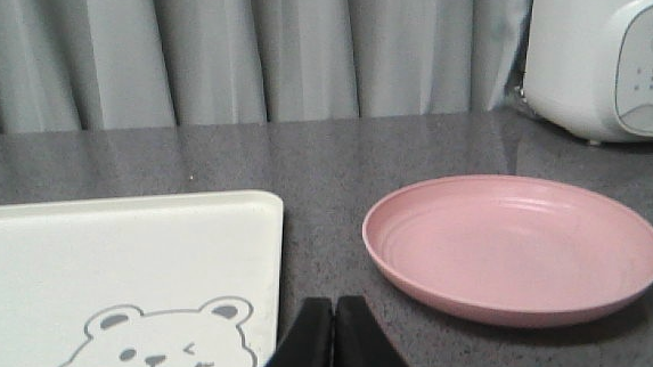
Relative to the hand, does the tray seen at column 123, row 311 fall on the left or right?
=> left
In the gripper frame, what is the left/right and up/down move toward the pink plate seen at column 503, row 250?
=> 12.6 centimeters right; 11.5 centimeters down
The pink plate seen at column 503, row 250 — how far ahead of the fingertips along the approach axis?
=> approx. 27.1 centimeters
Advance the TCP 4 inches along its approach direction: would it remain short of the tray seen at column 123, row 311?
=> yes
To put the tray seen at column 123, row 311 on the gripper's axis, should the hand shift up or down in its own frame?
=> down
